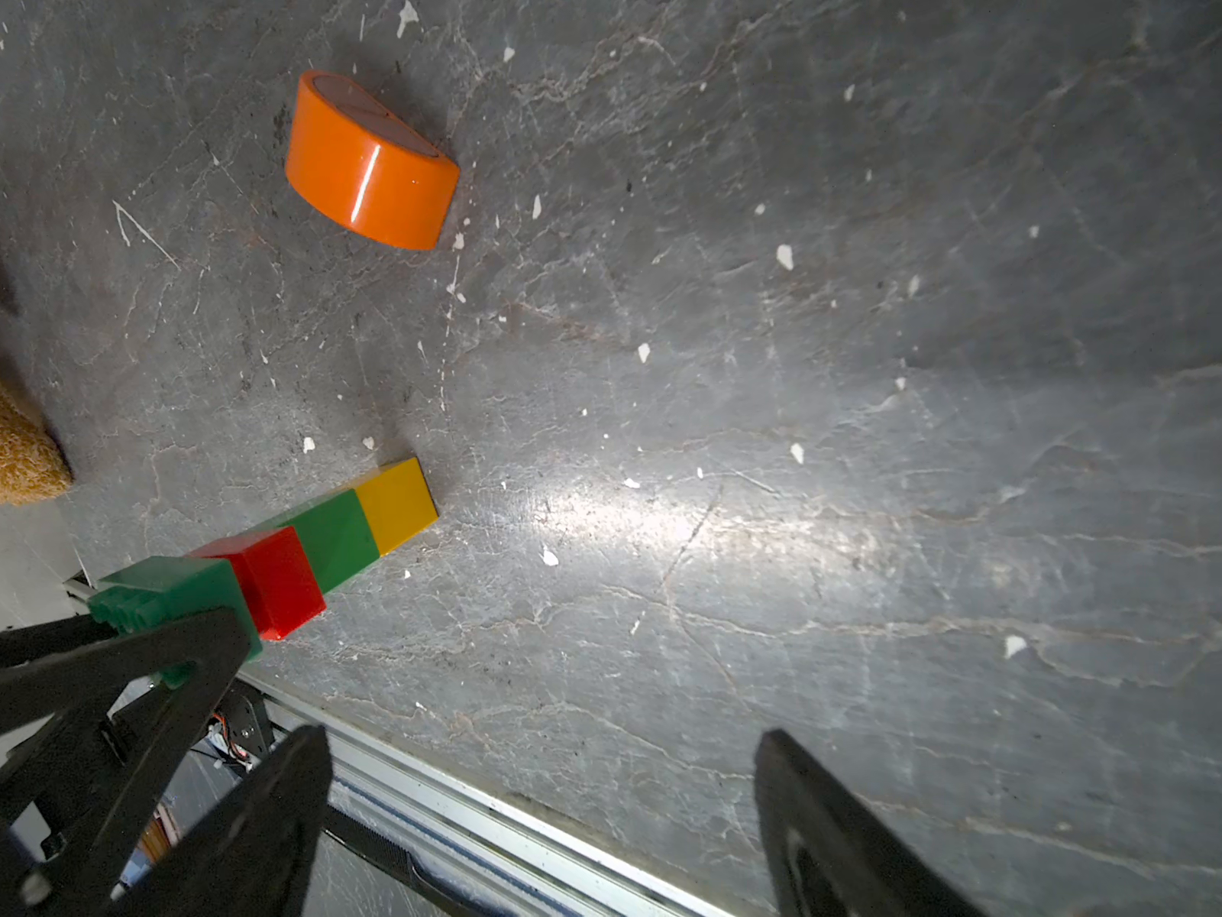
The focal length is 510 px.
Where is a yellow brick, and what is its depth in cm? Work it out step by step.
Pixel: (393, 491)
Edge pixels: (384, 469), (411, 537)
Span in the image = √((411 − 384)² + (537 − 469)²) = 73 px
Actual span ≈ 3.3 cm
Depth = focal length × actual span ÷ span in the image = 510 × 3.3 ÷ 73 = 23.1 cm
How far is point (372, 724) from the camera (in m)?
0.36
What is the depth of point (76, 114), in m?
0.31
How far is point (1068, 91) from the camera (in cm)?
11.5
